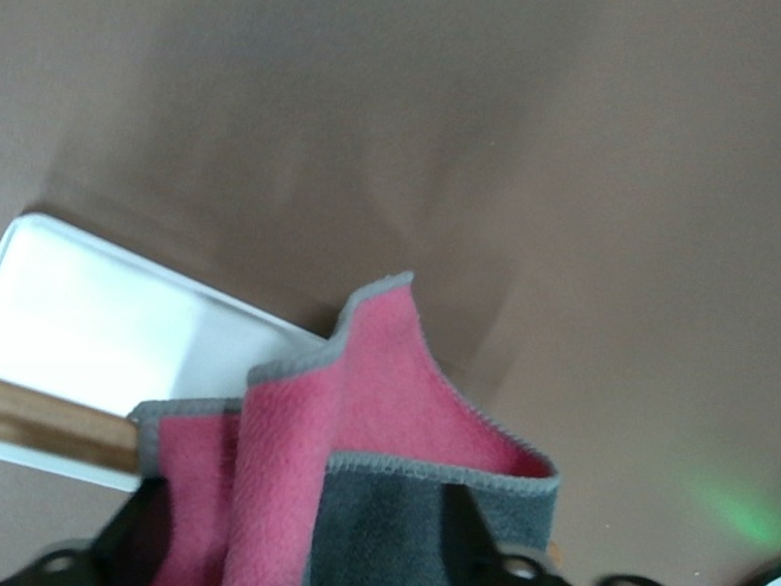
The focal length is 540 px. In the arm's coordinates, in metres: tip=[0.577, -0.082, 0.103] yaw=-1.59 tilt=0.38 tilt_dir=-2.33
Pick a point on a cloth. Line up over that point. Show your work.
Cloth: at (364, 434)
Going straight down, the gripper lands at: (306, 518)
Error right in the picture ≈ 0.027 m
Error up in the picture ≈ 0.012 m
Picture right, in the arm's axes = (cos(yaw), sin(yaw)) = (cos(-1.59), sin(-1.59)) = (-0.019, -1.000)
Picture up, in the arm's axes = (-sin(yaw), cos(yaw)) = (1.000, -0.019)
Move = error right · picture right + error up · picture up = 0.027 · (-0.019, -1.000) + 0.012 · (1.000, -0.019) = (0.011, -0.027) m
New position = tip + move = (0.577, -0.082) + (0.011, -0.027) = (0.588, -0.109) m
Length of the move = √(0.011² + (-0.027)²) = 0.029 m
Lined up already (within 0.02 m)? 0.029 ≥ 0.02, so no
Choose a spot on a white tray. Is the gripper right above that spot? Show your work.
White tray: at (99, 309)
Going straight down, the gripper lands at: (306, 518)
Error right in the picture ≈ -0.063 m
Error up in the picture ≈ 0.044 m
Picture right, in the arm's axes = (cos(yaw), sin(yaw)) = (cos(-1.59), sin(-1.59)) = (-0.019, -1.000)
Picture up, in the arm's axes = (-sin(yaw), cos(yaw)) = (1.000, -0.019)
Move = error right · picture right + error up · picture up = -0.063 · (-0.019, -1.000) + 0.044 · (1.000, -0.019) = (0.045, 0.062) m
New position = tip + move = (0.577, -0.082) + (0.045, 0.062) = (0.622, -0.020) m
Length of the move = √(0.045² + 0.062²) = 0.077 m
Lined up (within 0.02 m)? 0.077 ≥ 0.02, so no
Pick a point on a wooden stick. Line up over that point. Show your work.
Wooden stick: at (2, 408)
Going straight down, the gripper lands at: (306, 518)
Error right in the picture ≈ -0.073 m
Error up in the picture ≈ 0.050 m
Picture right, in the arm's axes = (cos(yaw), sin(yaw)) = (cos(-1.59), sin(-1.59)) = (-0.019, -1.000)
Picture up, in the arm's axes = (-sin(yaw), cos(yaw)) = (1.000, -0.019)
Move = error right · picture right + error up · picture up = -0.073 · (-0.019, -1.000) + 0.050 · (1.000, -0.019) = (0.051, 0.072) m
New position = tip + move = (0.577, -0.082) + (0.051, 0.072) = (0.628, -0.010) m
Length of the move = √(0.051² + 0.072²) = 0.088 m
Lined up already (within 0.02 m)? 0.088 ≥ 0.02, so no
